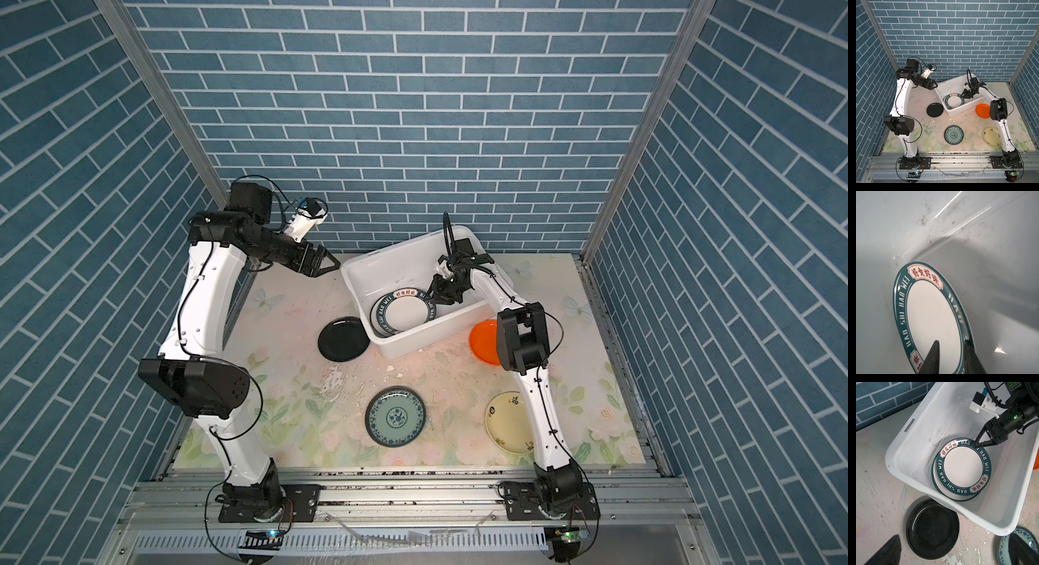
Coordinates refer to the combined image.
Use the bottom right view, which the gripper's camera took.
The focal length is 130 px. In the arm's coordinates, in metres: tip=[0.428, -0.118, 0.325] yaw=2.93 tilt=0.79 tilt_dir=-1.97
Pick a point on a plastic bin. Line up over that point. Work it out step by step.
Plastic bin: at (918, 417)
Where the gripper would land: (933, 518)
Error right in the image ≈ -0.049 m
Error up in the image ≈ 0.213 m
Image right, in the arm's axes = (cos(yaw), sin(yaw)) = (cos(2.93), sin(2.93)) = (-0.978, 0.210)
Image up, in the arm's axes = (-sin(yaw), cos(yaw)) = (-0.210, -0.978)
Move = error right × image right + error up × image up = -0.049 × (-0.978, 0.210) + 0.213 × (-0.210, -0.978) = (0.003, -0.219) m
Goal = tip + move = (0.428, -0.118) + (0.003, -0.219) = (0.431, -0.337) m
Distance to move = √(0.003² + (-0.219)²) = 0.219 m
Lined up before moving (within 0.02 m)? 0.219 ≥ 0.02, so no
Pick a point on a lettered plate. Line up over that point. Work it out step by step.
Lettered plate: at (961, 468)
Where the gripper would land: (933, 518)
Error right in the image ≈ 0.088 m
Error up in the image ≈ 0.144 m
Image right, in the arm's axes = (cos(yaw), sin(yaw)) = (cos(2.93), sin(2.93)) = (-0.978, 0.210)
Image up, in the arm's axes = (-sin(yaw), cos(yaw)) = (-0.210, -0.978)
Move = error right × image right + error up × image up = 0.088 × (-0.978, 0.210) + 0.144 × (-0.210, -0.978) = (-0.116, -0.122) m
Goal = tip + move = (0.428, -0.118) + (-0.116, -0.122) = (0.312, -0.240) m
Distance to move = √((-0.116)² + (-0.122)²) = 0.168 m
Lined up before moving (within 0.02 m)? 0.168 ≥ 0.02, so no
